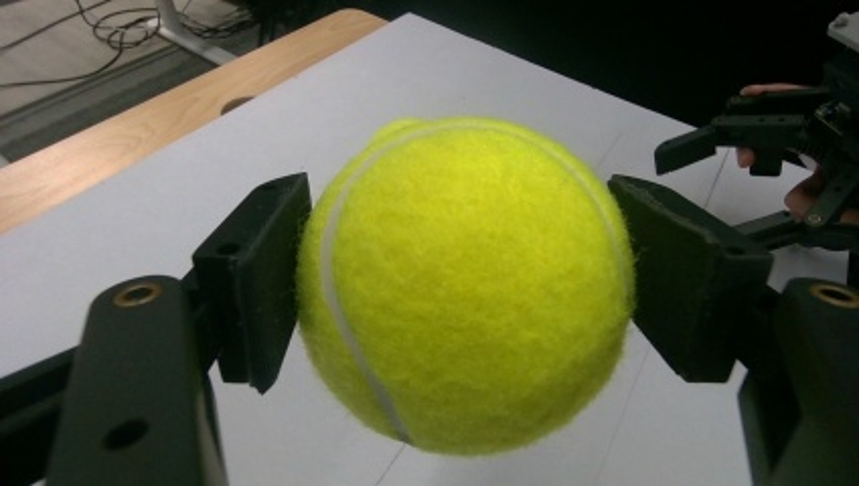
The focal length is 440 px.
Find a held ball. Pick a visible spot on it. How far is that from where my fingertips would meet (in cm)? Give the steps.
Where the fingertips would meet: pixel (448, 224), depth ≈ 10.8 cm
Held ball: pixel (466, 282), depth ≈ 7.6 cm
Forward = object depth - fingertip depth = 7.6 - 10.8 = -3.2 cm
Right of the fingertips ≈ 0.2 cm
Down from the fingertips ≈ 1.1 cm
Total distance = √(forward² + right² + down²) = √((-3.2)² + 0.2² + 1.1²) = 3.4 cm
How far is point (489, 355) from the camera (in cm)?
7.7
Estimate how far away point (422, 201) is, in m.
0.08
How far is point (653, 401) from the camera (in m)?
0.26
